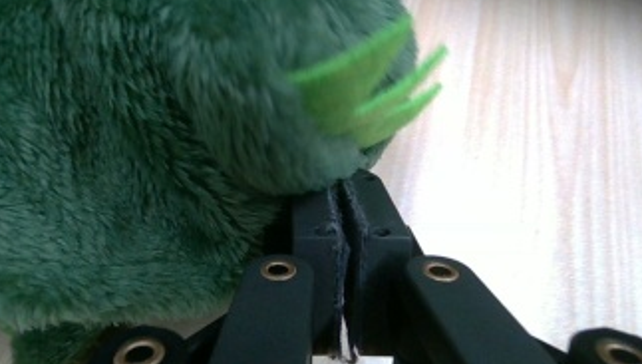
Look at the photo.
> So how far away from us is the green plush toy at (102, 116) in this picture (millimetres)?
I'd say 80 mm.
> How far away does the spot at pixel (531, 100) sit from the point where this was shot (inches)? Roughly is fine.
Close to 7 in.
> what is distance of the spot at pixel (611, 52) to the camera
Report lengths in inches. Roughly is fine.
That's 8 in.
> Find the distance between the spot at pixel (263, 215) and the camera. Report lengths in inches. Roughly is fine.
Looks like 3 in.
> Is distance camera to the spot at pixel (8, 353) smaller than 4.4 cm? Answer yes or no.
no
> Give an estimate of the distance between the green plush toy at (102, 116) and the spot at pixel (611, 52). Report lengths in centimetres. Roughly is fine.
Around 22 cm, point to point.
